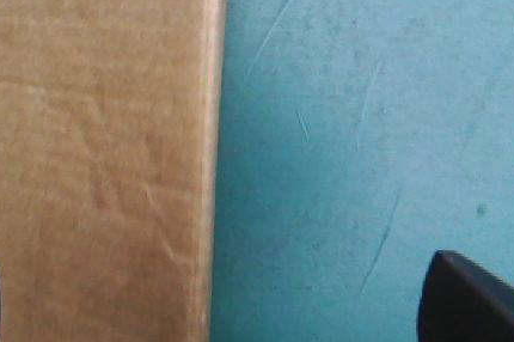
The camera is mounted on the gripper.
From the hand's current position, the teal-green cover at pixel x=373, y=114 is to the right.
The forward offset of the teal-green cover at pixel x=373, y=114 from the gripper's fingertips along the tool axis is 11.2 cm.
